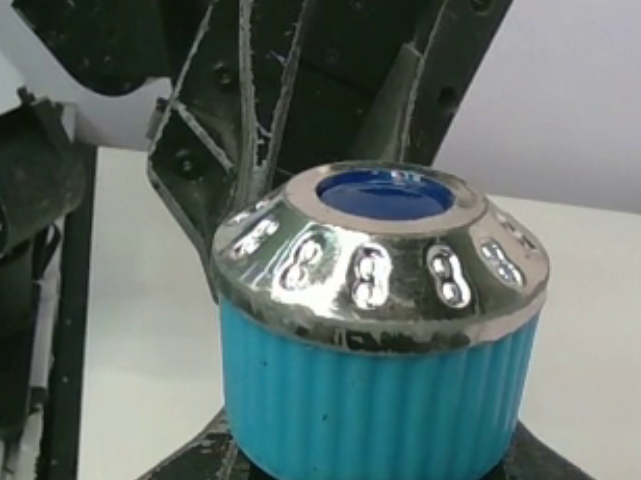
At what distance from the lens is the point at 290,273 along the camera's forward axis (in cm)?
8.0

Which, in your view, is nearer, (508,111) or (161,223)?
(161,223)

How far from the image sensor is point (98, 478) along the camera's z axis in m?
0.459

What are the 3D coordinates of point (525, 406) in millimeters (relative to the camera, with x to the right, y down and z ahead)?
(152, 123, 587)

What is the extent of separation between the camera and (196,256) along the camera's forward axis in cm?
64.8

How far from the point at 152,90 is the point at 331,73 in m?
0.563

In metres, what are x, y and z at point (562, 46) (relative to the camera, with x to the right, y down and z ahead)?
(0.250, -0.198, 0.834)

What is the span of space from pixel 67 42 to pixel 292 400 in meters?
0.316

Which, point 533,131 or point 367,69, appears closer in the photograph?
point 367,69

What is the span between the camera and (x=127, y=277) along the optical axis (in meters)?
0.608

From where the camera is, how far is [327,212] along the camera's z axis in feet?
0.280

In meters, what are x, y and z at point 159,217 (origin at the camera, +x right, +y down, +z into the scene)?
(-0.131, -0.018, 0.680)

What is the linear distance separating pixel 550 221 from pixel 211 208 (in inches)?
25.65

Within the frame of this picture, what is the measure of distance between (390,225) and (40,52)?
0.740 m

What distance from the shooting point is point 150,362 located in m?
0.542

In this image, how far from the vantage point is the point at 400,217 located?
86 mm

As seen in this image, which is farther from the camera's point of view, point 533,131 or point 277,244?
point 533,131

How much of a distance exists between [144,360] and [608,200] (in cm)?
63.8

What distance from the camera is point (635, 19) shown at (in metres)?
0.830

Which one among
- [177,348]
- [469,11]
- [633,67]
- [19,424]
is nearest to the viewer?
[469,11]

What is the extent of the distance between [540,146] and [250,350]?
2.839 feet

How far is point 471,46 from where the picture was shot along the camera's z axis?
0.249 m

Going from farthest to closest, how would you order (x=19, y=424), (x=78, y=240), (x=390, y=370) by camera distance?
(x=78, y=240)
(x=19, y=424)
(x=390, y=370)
